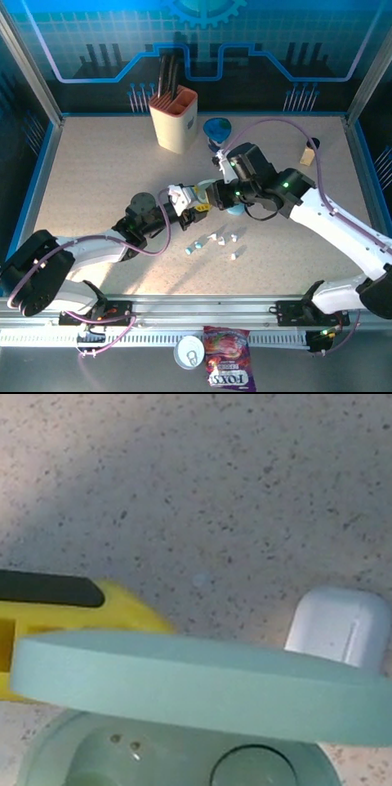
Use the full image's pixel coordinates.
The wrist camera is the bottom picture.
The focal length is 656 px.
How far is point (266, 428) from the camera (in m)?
0.363
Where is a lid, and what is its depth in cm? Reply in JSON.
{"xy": [211, 688], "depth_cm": 7.9}
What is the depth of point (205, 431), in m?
0.377
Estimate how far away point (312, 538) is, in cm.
34.0
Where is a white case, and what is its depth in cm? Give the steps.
Position in the image: (339, 625)
Endpoints: (295, 612), (388, 637)
Span in the image = sqrt((388 - 295)^2 + (637 - 612)^2) = 96 px
Real span: about 4.4 cm
Distance = focal length * real span / span in the image = 656 * 4.4 / 96 = 30.1 cm
